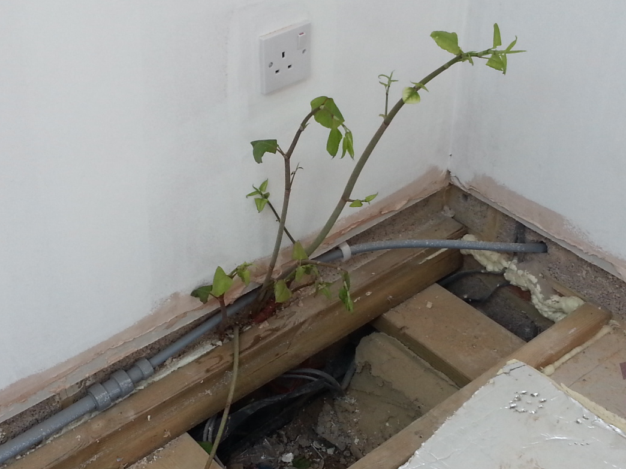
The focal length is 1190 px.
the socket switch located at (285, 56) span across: 0.07 m
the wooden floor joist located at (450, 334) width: 0.11 m
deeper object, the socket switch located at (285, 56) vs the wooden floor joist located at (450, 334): The wooden floor joist
